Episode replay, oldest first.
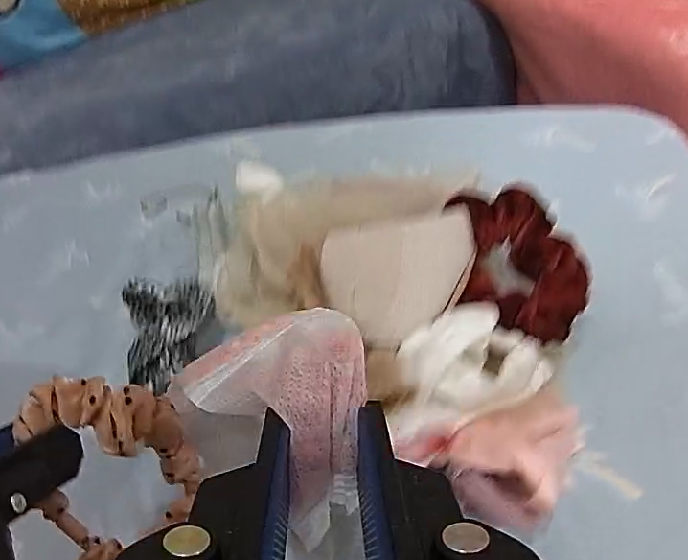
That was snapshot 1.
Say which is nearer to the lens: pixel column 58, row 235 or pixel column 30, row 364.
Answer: pixel column 30, row 364
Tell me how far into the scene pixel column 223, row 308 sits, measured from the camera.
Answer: around 27.9 centimeters
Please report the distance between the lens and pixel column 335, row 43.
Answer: around 66.9 centimeters
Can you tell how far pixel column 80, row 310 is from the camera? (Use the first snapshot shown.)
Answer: around 36.7 centimeters
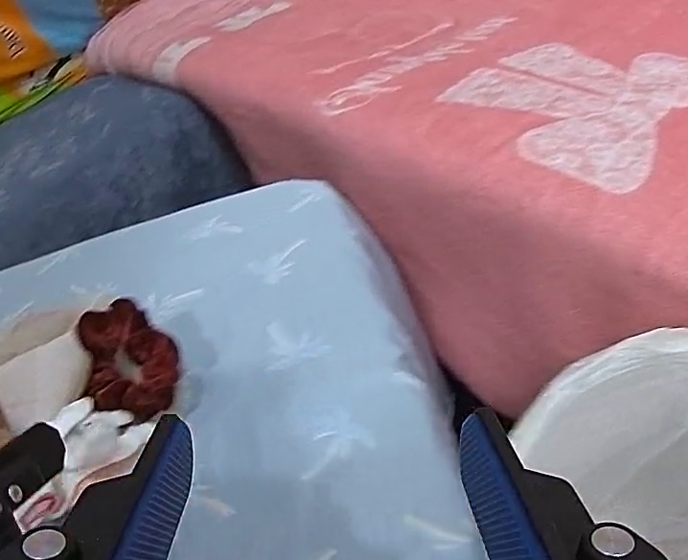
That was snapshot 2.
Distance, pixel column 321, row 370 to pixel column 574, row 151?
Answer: around 24.9 centimeters
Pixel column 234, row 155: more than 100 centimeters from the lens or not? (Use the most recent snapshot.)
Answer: no
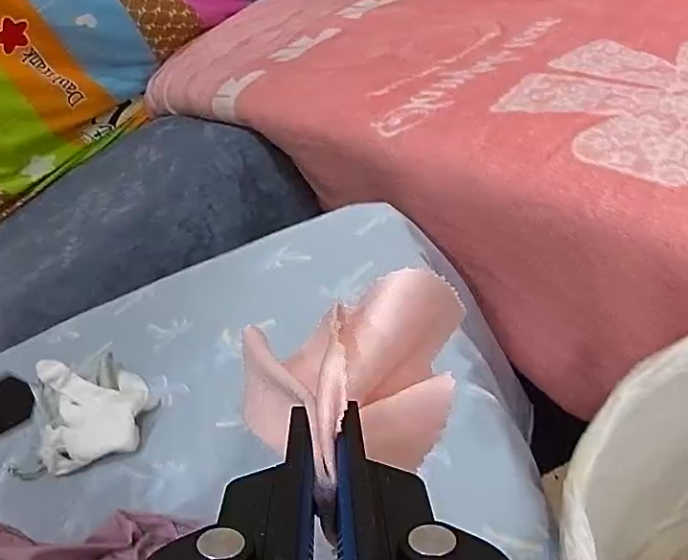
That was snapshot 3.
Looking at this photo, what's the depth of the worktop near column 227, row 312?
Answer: around 50.8 centimeters
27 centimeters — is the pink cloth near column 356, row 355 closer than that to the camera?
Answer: yes
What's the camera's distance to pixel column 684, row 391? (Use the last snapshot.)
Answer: around 30.2 centimeters
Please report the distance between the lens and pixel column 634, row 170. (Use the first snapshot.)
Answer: around 37.5 centimeters
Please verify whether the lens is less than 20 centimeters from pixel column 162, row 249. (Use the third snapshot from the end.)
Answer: no
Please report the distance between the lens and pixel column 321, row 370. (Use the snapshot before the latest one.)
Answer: around 37.7 centimeters
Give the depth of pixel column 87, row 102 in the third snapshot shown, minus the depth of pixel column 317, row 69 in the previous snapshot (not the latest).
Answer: 38.5 centimeters
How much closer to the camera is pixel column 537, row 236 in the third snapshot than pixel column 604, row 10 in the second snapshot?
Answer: 19.5 centimeters
